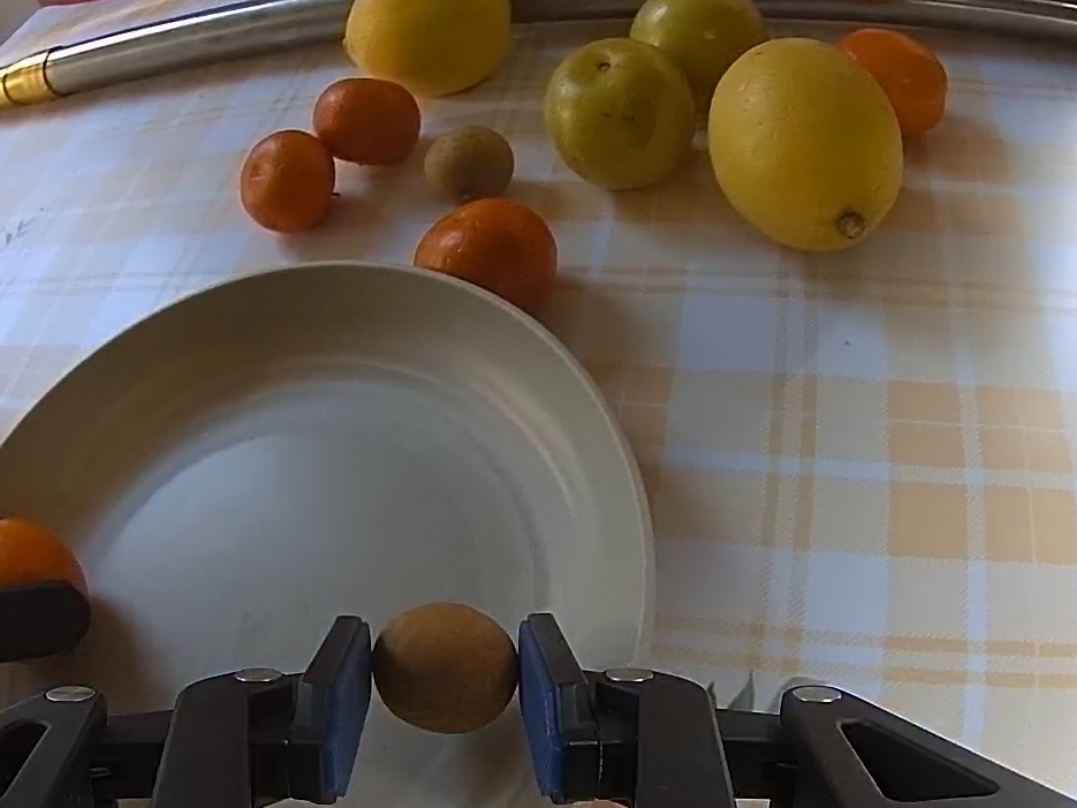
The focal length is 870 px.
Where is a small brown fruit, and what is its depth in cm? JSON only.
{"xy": [441, 663], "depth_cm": 13.0}
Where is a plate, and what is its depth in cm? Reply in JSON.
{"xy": [295, 448], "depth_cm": 23.6}
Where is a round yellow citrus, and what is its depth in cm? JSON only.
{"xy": [429, 28], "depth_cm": 28.8}
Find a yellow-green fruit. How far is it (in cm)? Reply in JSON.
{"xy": [806, 158], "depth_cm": 19.4}
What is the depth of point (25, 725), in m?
0.081
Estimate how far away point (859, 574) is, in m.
0.176
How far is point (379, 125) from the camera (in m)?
0.284
